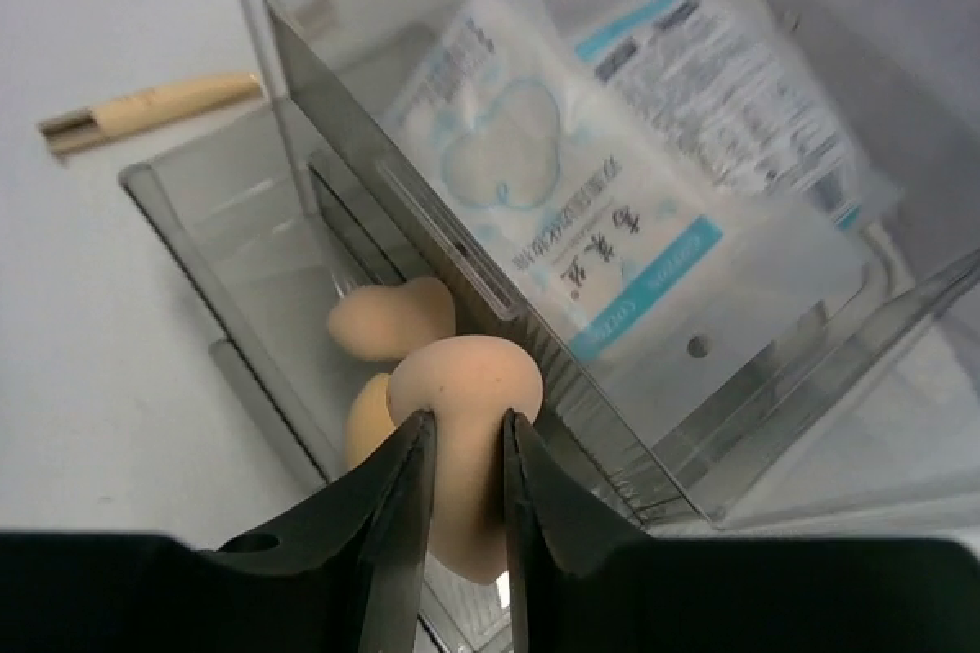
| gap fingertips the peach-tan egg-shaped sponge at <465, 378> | 1.3 cm |
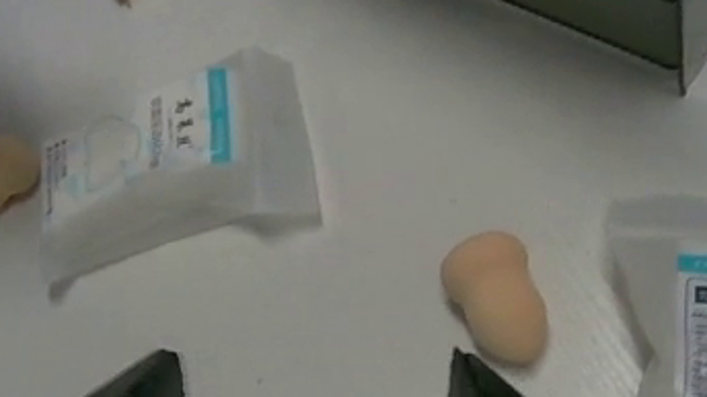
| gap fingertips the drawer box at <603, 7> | 28.1 cm |
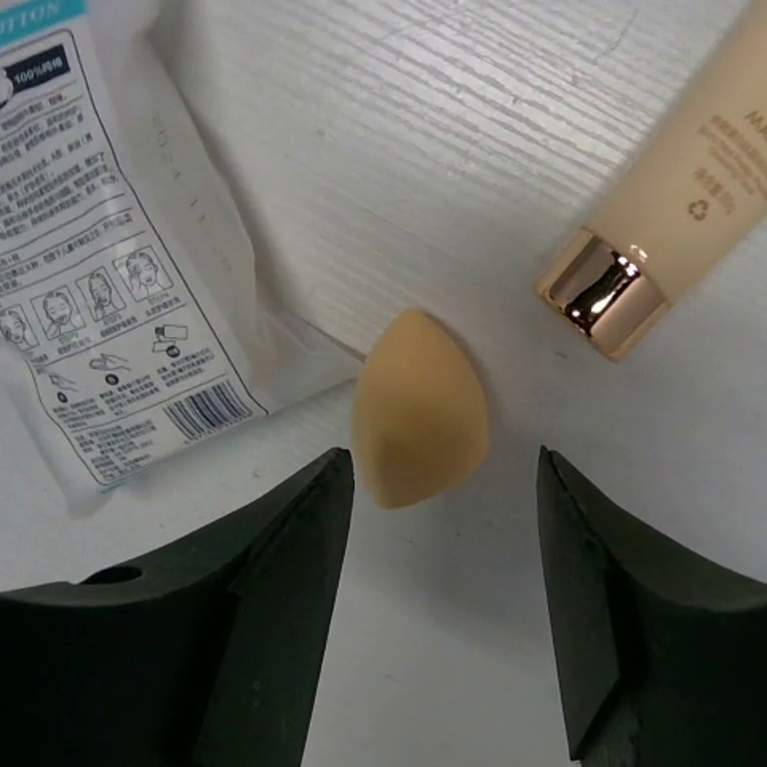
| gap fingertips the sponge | 2.6 cm |
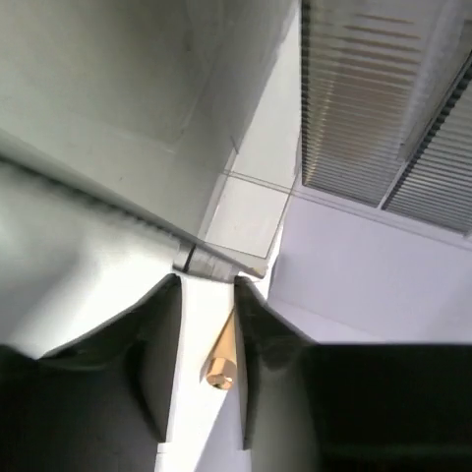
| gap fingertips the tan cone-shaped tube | 31.3 cm |
